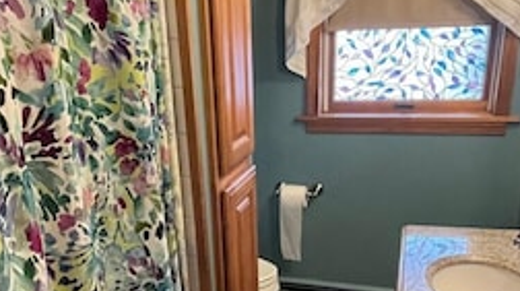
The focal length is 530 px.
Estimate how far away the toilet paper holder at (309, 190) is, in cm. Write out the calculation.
Opposite edges: (273, 193), (323, 193)
True size: about 25.5 cm
Apparent size = 323 - 273 = 50 px
Distance = focal length * true size / apparent size = 530 * 25.5 / 50 = 270.3 cm
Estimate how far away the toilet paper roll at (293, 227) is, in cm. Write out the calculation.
Opposite edges: (293, 183), (293, 262)
True size: about 39.9 cm
Apparent size = 262 - 183 = 79 px
Distance = focal length * true size / apparent size = 530 * 39.9 / 79 = 267.7 cm
